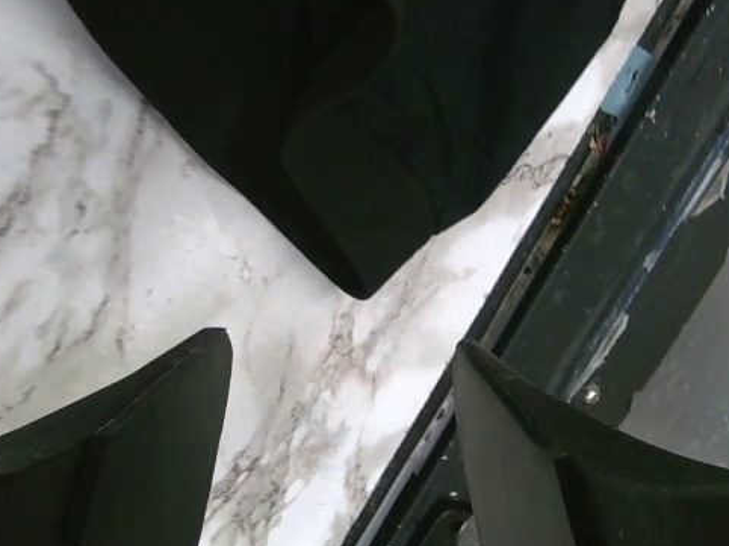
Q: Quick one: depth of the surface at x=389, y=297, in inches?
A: Looks like 9.9 in.
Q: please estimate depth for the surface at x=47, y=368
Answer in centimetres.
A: Its depth is about 19.7 cm.
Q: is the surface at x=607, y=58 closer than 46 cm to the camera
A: yes
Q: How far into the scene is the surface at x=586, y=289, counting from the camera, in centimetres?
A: It's roughly 30.9 cm from the lens.
